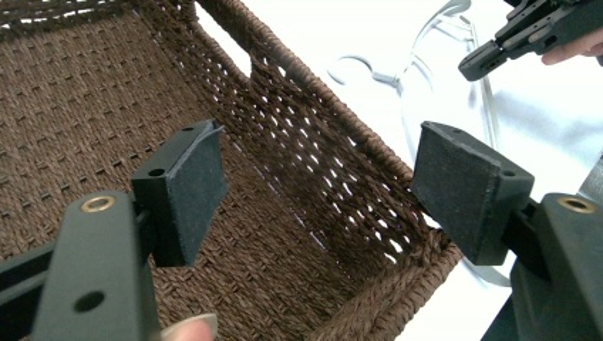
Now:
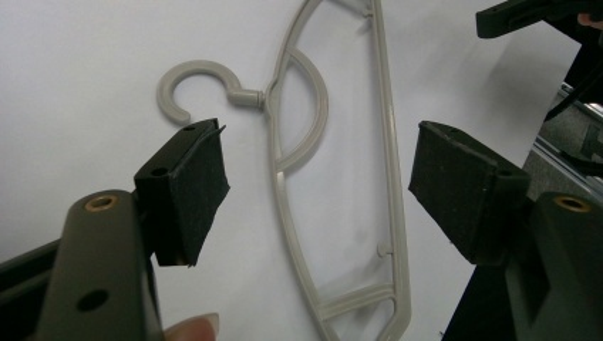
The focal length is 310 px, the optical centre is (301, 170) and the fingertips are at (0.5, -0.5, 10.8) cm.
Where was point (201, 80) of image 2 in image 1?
[356, 62]
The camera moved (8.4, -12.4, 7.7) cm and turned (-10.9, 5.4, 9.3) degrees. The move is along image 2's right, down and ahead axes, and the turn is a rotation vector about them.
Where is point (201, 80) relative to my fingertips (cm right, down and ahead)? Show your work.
Match in image 1: (356, 62)
Lens distortion: small
Without the rotation = (356, 62) rotated by (10.9, -5.4, -9.3) degrees = (305, -14)
Disparity in x = 305 - 201 = 104 px
Pixels from centre = 305 - 301 = 4 px
Depth = (focal length * move right - pixels from centre * move ahead) / disparity = (310 * 8.4 - 4 * 7.7) / 104 = (2604 - 30.8) / 104 = 2573.2 / 104 = 24.7 cm
Right of the camera ~ -8.1 cm
Down from the camera ~ -7.3 cm
From the fingertips = (right, down, depth) - fingertips = (-8.1, -7.3, 24.7) - (0.5, -0.5, 10.8) = (-8.6, -6.8, 13.9) cm
If I closed now, would that point be between the fingertips? no
